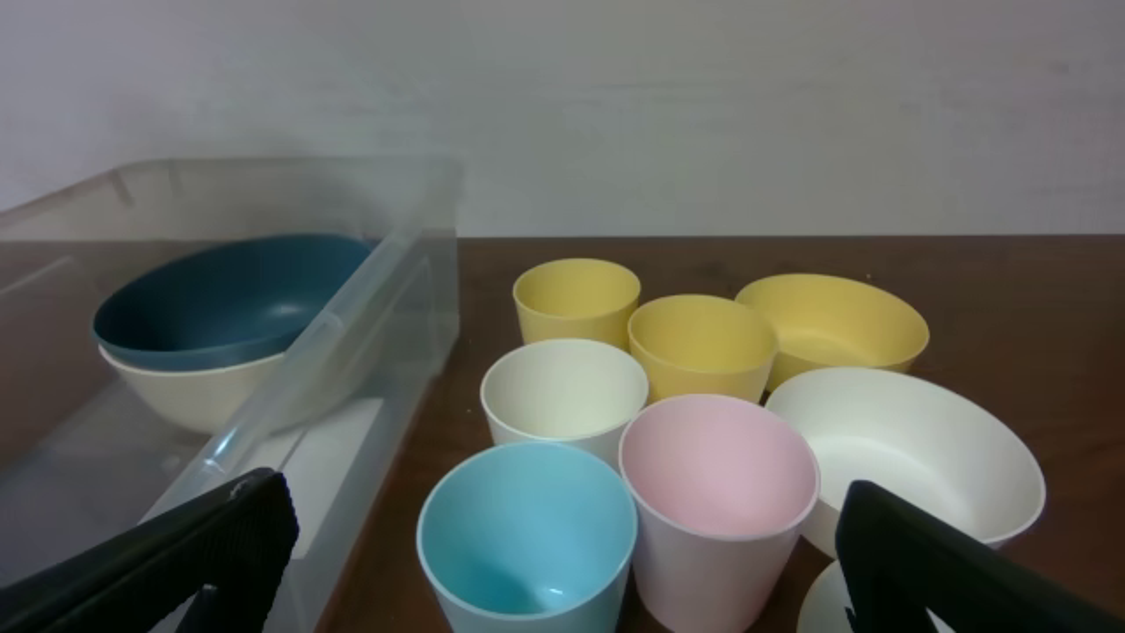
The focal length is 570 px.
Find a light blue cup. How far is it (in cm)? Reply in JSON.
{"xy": [529, 510], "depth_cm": 24.4}
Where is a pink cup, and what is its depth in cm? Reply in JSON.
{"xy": [721, 473], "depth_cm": 26.0}
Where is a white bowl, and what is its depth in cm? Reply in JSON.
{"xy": [897, 433], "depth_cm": 32.2}
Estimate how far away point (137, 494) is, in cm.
32.2
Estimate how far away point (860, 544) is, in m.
0.092
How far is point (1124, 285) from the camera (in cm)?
48.7
